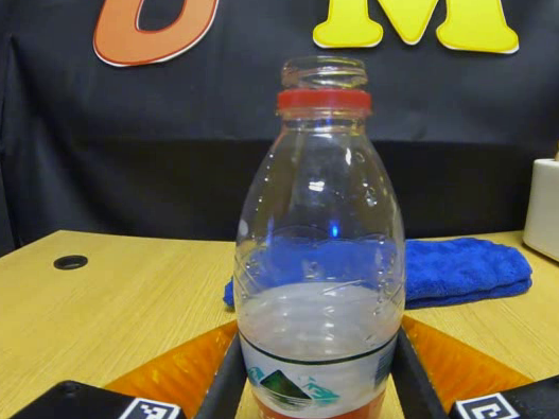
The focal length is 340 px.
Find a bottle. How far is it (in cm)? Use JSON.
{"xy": [318, 279], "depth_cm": 9.3}
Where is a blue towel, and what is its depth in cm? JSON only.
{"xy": [465, 268], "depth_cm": 32.0}
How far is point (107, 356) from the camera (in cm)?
19.6
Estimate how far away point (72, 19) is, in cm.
45.5
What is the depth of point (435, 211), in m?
0.492
